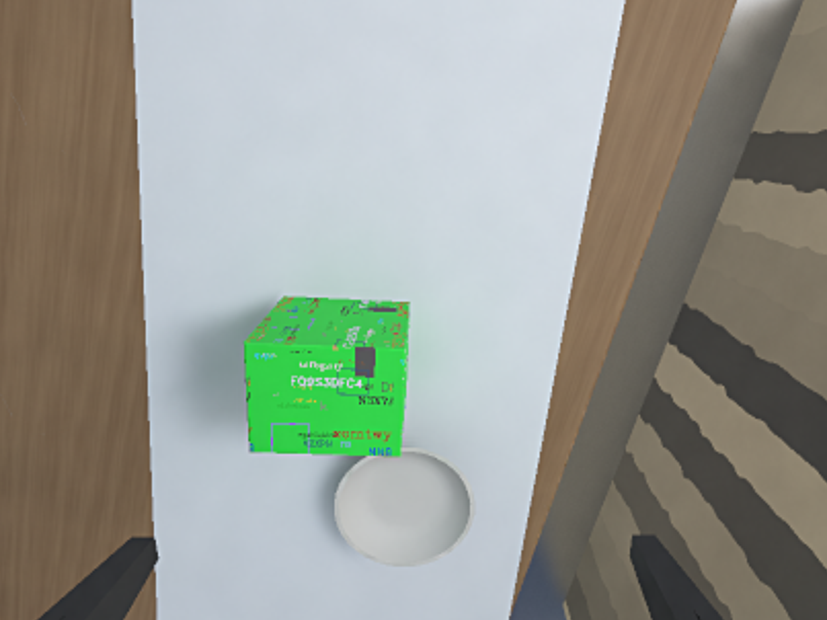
remaining gripper advance to the box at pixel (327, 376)?
6.4 inches.
Is the bowl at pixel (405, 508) less than 5 inches away from the gripper tips or not? Yes or no?
No.
Project the fingertip-to-spot at pixel (475, 101) vector onto the approach axis: how long is it?
9.7 inches.
How far is the spot at pixel (550, 52) from me, looking through this camera?
12.3 inches.
Side of the box with respect to the end effector: left or right?
Left.
How big is the sideways gap from the hand to the spot at pixel (550, 52), and which way?
2.5 inches right.
I need to point straight at the spot at pixel (475, 101). How much left/right, how much up/down?
0.9 inches right, 3.3 inches up.
